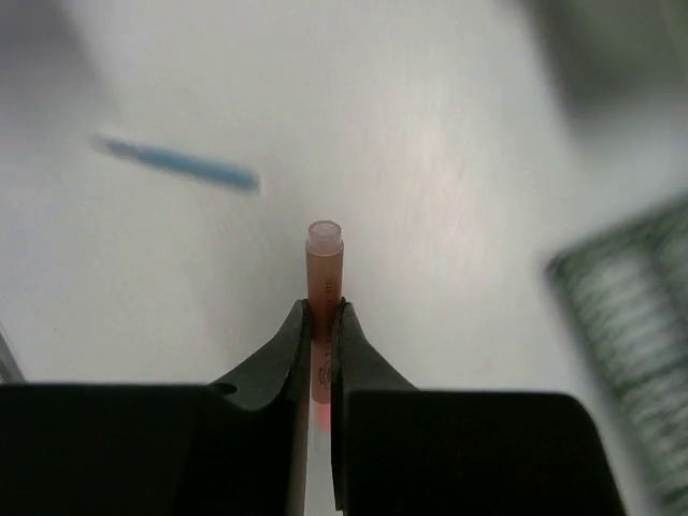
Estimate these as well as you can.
**How far off is the spot at pixel <346, 159> from whoever took this picture?**
10.7 in.

**What is the direct line distance between the spot at pixel <376, 170> and the spot at pixel <346, 159>?**
0.8 in.

**The spot at pixel <556, 26> and the spot at pixel <613, 421>: distance?**
10.0 in.

